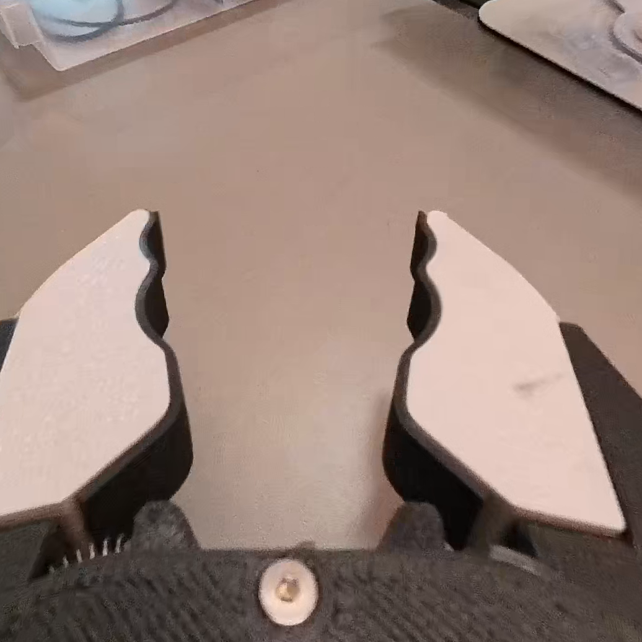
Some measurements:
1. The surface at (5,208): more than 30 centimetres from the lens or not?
no
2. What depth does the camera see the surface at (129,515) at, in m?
Estimated at 0.073 metres.
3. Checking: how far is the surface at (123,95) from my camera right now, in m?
I'd estimate 0.286 metres.
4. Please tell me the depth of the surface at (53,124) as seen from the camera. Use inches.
Around 10.6 inches.
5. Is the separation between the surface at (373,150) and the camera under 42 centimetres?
yes
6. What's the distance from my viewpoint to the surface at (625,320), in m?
The depth is 0.209 metres.
